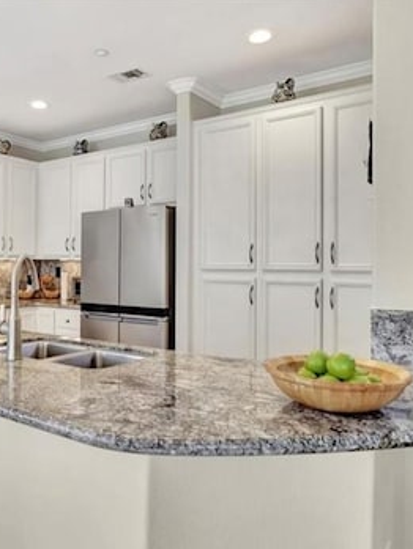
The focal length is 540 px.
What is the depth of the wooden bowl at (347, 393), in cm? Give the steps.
Edge pixels: (266, 370), (412, 379)
Real span ≈ 33.6 cm
Apparent span = √((412 − 266)² + (379 − 370)²) = 146 px
Distance = focal length × real span ÷ apparent span = 540 × 33.6 ÷ 146 = 124.3 cm
